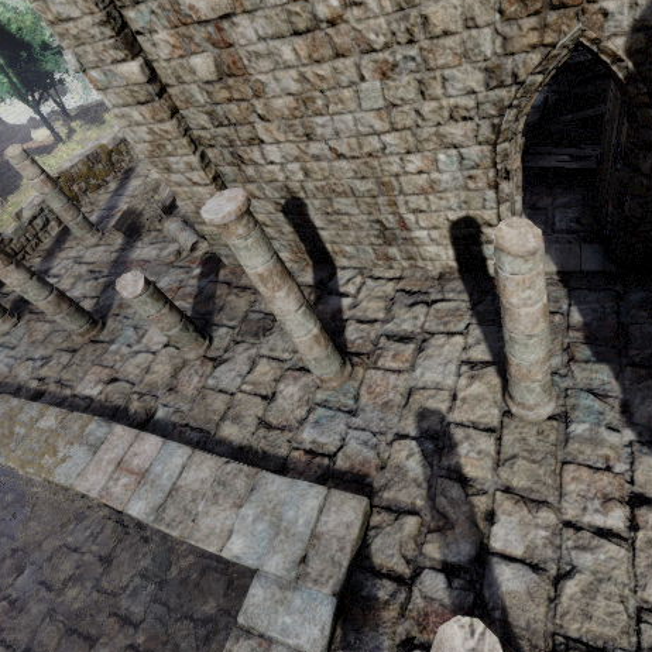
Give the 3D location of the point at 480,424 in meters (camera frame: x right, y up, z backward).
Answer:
(2.39, -1.48, -6.79)

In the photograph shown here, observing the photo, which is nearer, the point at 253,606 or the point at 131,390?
the point at 253,606

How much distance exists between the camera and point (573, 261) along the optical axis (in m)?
7.86

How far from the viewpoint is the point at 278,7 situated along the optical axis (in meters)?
6.23

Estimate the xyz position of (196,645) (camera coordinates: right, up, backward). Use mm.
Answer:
(-1725, -4385, -6766)

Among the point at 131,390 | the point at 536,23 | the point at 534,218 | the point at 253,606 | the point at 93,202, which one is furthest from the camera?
the point at 93,202

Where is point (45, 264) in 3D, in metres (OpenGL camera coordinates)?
(-8.93, 2.05, -15.55)

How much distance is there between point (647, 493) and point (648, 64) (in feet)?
17.4

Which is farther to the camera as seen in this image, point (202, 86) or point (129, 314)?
point (129, 314)

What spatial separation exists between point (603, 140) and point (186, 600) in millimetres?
10006

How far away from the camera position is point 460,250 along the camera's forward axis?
28.1ft

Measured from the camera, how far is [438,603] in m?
5.66

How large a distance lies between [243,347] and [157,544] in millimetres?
3733

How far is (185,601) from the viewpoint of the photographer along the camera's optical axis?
7.20m

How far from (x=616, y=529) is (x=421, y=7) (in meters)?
7.01

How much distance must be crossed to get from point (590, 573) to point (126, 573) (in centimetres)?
685

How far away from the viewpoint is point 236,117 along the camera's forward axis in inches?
317

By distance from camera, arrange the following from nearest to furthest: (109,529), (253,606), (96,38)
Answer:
(253,606) < (96,38) < (109,529)

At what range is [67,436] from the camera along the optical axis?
936 cm

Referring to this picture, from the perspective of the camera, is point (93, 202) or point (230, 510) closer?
point (230, 510)

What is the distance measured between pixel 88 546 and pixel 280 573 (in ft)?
13.3

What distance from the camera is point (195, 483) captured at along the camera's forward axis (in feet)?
25.3

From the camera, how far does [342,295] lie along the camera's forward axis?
9787mm
